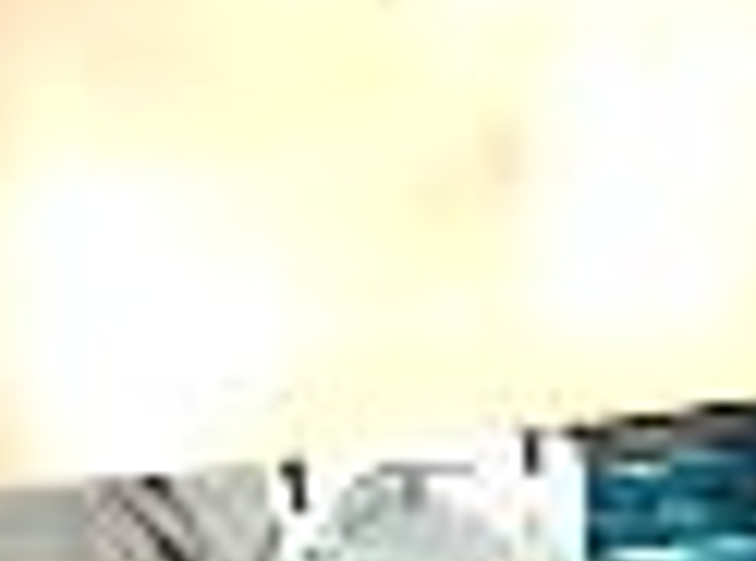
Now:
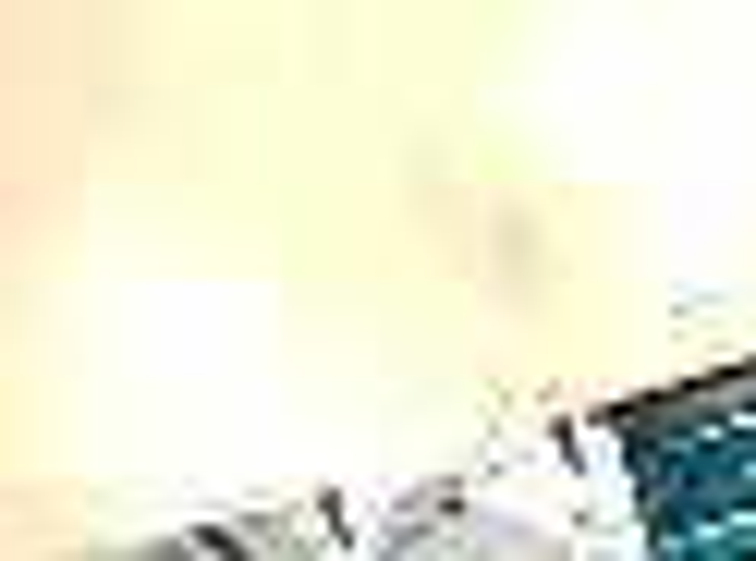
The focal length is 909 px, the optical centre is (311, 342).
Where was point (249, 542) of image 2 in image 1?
[191, 491]
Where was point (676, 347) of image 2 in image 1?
[657, 384]
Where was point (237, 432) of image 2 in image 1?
[216, 389]
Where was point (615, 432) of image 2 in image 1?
[577, 450]
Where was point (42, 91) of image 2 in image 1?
[85, 11]
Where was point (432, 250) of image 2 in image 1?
[443, 243]
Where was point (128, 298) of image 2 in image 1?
[133, 235]
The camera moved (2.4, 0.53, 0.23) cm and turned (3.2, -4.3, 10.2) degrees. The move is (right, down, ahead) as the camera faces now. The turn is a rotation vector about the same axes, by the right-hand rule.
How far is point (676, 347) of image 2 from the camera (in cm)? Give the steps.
Same point in image 1: (657, 384)
Lens distortion: too large to triangulate
Depth: about 33.1 cm
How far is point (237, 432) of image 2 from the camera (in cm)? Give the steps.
Same point in image 1: (216, 389)
Lens distortion: small
Without the rotation = (216, 389) rotated by (-3.2, 4.3, -10.2) degrees = (298, 450)
Shift in x = 298 - 237 = 61 px
Pixels from centre = 298 - 311 = -13 px
Depth = (focal length * move right - pixels from centre * move ahead) / shift = (909 * 2.4 - (-13) * 0.23) / 61 = (2181.6 - (-2.99)) / 61 = 2184.59 / 61 = 35.8 cm
